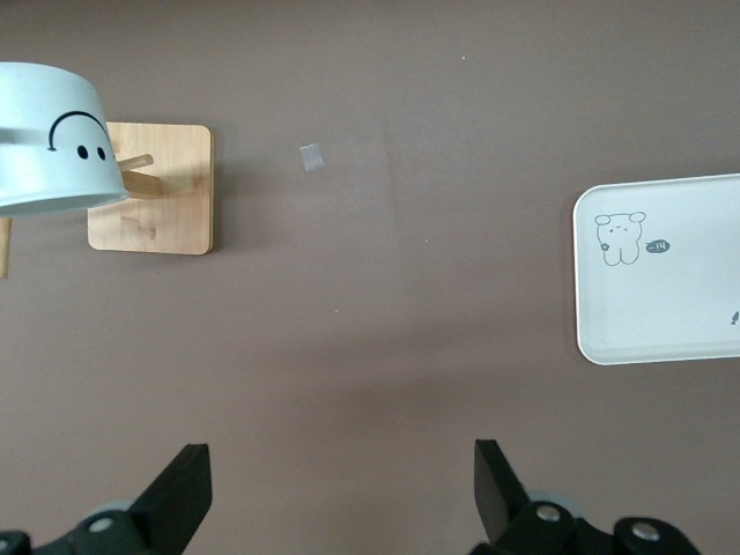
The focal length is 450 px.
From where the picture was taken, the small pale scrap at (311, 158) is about five hundred fifty-five millimetres away.
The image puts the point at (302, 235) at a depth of five hundred sixty-five millimetres.
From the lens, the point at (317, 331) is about five hundred seventy-seven millimetres away.
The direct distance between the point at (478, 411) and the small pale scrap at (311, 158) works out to three hundred eighty-two millimetres.
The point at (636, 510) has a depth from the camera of five hundred seventy-six millimetres.
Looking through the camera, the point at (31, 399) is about six hundred thirteen millimetres away.
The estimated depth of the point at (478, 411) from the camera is five hundred seventy-five millimetres.
